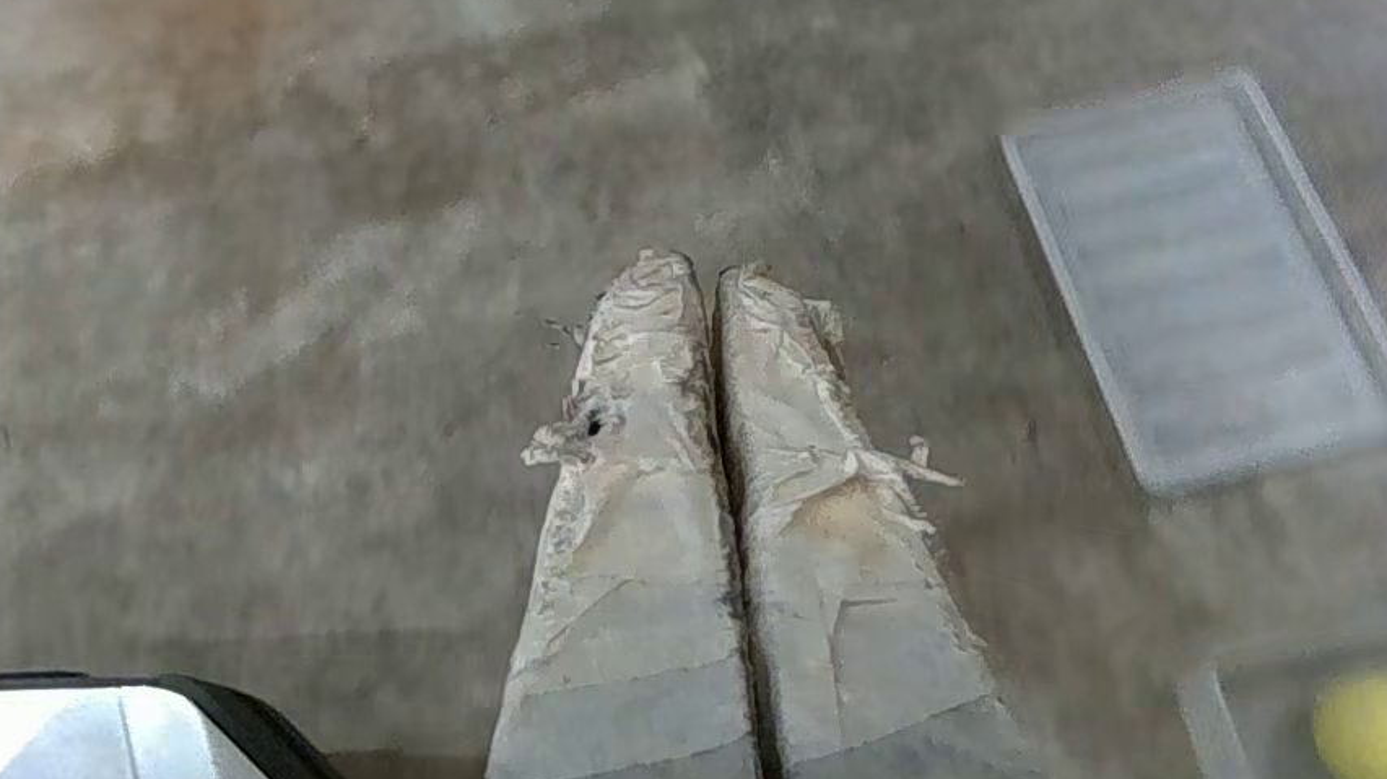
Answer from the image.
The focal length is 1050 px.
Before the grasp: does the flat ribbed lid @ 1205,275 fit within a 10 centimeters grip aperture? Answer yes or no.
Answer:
No
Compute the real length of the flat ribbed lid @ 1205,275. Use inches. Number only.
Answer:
10.7
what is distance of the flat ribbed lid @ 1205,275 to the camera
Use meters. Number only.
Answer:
0.689
